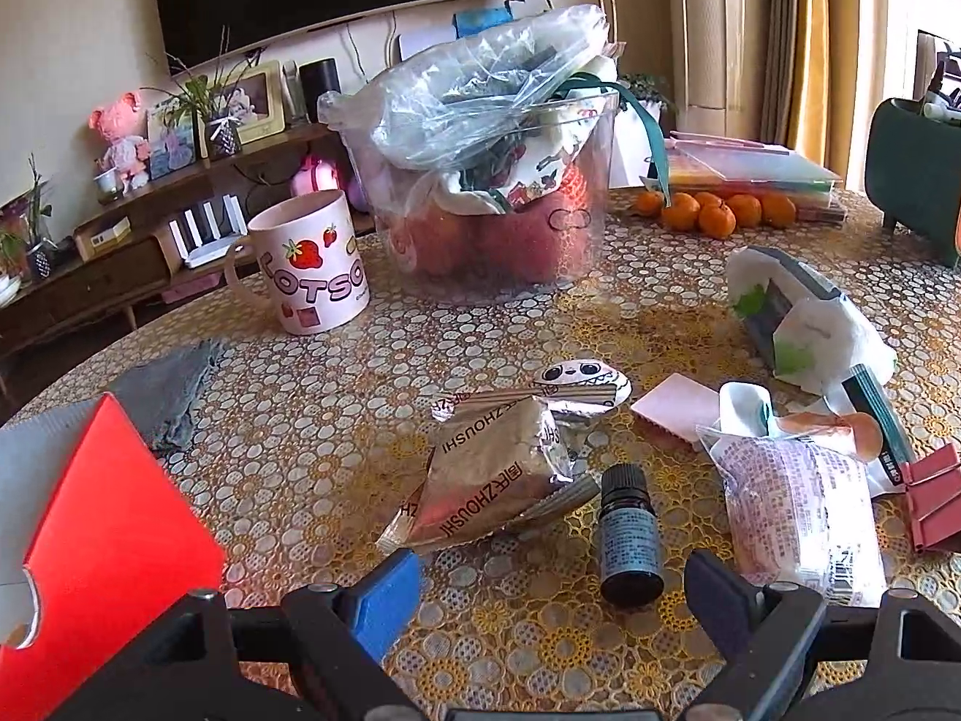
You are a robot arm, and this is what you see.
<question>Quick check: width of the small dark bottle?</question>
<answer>1 inch.</answer>
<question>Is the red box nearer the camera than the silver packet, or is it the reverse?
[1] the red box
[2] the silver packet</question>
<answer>1</answer>
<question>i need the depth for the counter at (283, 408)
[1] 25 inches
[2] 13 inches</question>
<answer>2</answer>
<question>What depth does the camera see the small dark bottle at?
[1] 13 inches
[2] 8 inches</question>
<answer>2</answer>
